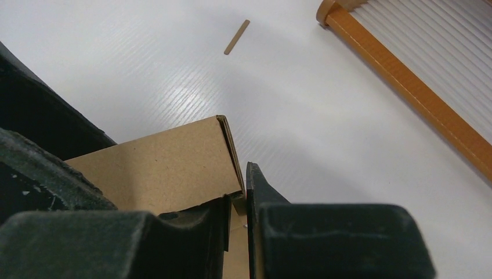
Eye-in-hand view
In this image, how far are the gripper's fingertips from the small brown strip located at x=237, y=37?
17 cm
